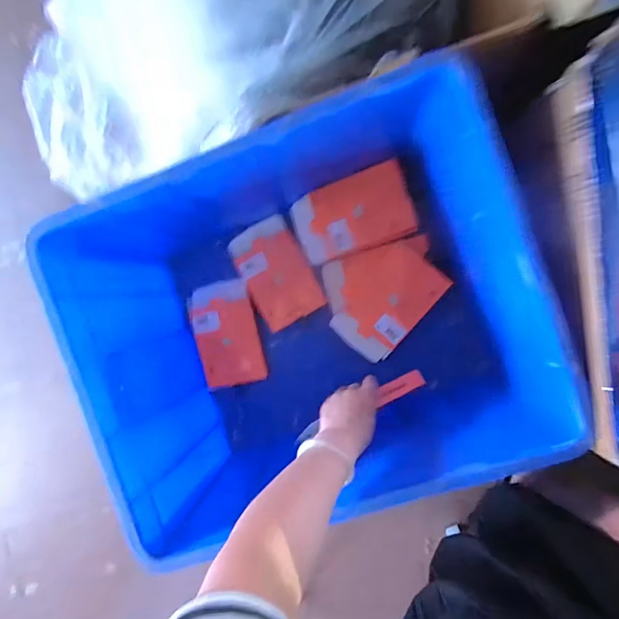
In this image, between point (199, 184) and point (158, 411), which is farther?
point (199, 184)

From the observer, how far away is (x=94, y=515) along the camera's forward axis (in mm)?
972

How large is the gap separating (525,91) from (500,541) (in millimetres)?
637

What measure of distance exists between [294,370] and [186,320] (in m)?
0.249

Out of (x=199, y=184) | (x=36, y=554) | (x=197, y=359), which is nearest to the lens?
(x=199, y=184)

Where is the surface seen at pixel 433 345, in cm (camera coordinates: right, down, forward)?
(24.6, 7.1, 79.6)

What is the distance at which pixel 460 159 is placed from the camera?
0.522m

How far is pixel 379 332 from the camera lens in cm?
77.9

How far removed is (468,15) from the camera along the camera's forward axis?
1.768 ft

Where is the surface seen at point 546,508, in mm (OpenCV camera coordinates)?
(350, 294, 594)

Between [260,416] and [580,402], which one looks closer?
[580,402]

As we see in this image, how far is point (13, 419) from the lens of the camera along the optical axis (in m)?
1.095

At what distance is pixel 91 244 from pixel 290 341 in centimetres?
40.7

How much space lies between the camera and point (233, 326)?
0.836m

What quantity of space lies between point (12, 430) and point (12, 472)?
118 millimetres

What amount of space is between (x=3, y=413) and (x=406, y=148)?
1.197 m

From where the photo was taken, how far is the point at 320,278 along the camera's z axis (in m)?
0.816

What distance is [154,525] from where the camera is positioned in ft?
1.828

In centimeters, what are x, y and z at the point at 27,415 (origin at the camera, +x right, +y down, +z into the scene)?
(-78.1, 29.3, 111.4)

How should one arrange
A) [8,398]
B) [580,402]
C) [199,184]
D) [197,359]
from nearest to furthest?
[580,402], [199,184], [197,359], [8,398]

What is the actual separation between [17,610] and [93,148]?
3.854 feet

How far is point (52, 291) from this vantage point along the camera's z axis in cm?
53.4

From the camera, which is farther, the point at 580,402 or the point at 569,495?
the point at 569,495
